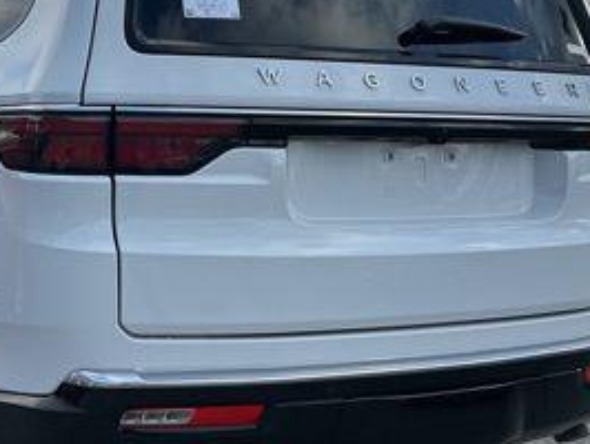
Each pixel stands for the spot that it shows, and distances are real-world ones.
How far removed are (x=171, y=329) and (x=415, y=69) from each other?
92 cm

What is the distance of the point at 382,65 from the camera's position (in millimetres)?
2615

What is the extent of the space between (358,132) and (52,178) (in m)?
0.75

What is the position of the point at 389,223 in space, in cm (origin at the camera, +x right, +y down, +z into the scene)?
(23, 0, 260)

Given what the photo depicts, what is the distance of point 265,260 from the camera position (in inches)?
93.3

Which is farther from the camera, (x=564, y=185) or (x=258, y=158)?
(x=564, y=185)

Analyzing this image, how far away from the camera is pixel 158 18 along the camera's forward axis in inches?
93.6

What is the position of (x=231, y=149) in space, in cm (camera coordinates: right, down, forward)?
(-14, -16, 235)

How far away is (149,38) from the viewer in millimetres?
2337

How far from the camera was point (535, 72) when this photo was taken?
2.94 m

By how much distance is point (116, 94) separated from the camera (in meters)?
2.26

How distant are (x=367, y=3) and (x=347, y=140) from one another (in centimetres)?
41

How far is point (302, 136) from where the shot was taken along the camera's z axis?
2448 millimetres

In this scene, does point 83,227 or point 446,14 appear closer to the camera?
point 83,227

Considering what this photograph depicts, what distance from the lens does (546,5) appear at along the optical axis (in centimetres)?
314

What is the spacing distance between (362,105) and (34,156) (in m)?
0.80

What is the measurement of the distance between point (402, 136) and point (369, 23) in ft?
1.02

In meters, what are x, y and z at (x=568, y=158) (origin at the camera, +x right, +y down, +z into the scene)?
(0.74, -0.18, 2.97)

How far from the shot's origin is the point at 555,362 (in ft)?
9.41

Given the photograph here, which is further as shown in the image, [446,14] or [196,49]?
[446,14]

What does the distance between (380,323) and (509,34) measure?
0.93 metres
